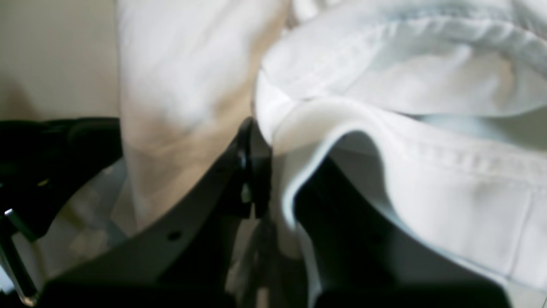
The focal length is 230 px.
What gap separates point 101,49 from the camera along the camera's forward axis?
0.649 ft

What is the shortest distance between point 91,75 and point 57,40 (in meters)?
0.049

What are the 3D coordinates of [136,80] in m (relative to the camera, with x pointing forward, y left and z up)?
(0.165, 0.097, 0.052)

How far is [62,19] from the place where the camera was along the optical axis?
0.204 metres

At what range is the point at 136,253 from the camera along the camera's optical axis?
52 millimetres

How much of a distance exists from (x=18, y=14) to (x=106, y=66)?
117 mm

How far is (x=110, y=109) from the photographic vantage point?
199mm

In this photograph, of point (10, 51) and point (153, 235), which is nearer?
point (153, 235)

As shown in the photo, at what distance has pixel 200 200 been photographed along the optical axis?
7.0 cm

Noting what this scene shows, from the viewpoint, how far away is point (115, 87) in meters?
0.197

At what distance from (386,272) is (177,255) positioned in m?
0.045

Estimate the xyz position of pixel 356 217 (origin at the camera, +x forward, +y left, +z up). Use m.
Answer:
(0.065, -0.023, -0.018)

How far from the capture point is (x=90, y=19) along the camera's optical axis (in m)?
0.199

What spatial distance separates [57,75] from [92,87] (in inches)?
1.57

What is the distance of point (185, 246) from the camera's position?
54mm

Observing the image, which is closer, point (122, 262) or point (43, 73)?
point (122, 262)

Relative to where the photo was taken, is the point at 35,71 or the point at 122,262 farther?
the point at 35,71

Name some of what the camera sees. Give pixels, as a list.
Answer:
- T-shirt [427, 141]
